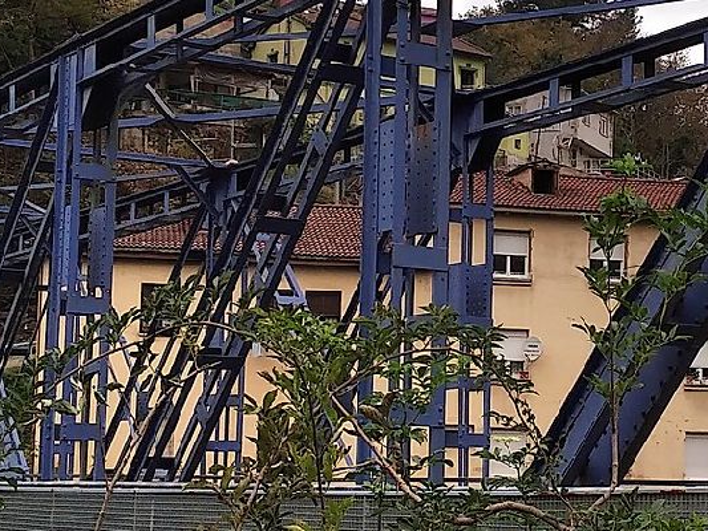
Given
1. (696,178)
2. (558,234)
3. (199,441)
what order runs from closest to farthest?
(696,178) → (199,441) → (558,234)

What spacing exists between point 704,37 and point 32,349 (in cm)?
420

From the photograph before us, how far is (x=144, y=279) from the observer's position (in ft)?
116

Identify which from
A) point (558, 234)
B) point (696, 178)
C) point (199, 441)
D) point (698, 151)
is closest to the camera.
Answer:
point (696, 178)

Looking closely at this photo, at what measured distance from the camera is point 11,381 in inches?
311

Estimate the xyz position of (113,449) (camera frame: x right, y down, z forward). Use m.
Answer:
(-3.42, 2.63, 33.00)

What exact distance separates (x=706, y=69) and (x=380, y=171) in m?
1.89

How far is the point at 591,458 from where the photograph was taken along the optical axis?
935cm

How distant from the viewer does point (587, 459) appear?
927 cm

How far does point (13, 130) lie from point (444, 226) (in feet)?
19.5

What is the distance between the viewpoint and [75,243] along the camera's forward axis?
15.4 meters

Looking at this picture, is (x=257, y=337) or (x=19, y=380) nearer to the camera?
(x=257, y=337)

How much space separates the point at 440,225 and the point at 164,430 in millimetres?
3165

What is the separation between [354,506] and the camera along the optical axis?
641cm

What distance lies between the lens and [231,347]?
1476 cm

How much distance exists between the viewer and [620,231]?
5512 millimetres

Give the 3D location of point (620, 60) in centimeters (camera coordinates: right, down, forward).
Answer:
(160, -123, 1357)

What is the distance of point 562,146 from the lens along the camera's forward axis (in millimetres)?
69086

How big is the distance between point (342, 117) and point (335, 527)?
817 centimetres

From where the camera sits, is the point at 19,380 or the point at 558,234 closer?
the point at 19,380

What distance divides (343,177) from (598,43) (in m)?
52.0

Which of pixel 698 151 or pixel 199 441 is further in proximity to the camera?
pixel 698 151

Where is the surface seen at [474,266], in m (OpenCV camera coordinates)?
(0.70, 0.00, 13.23)
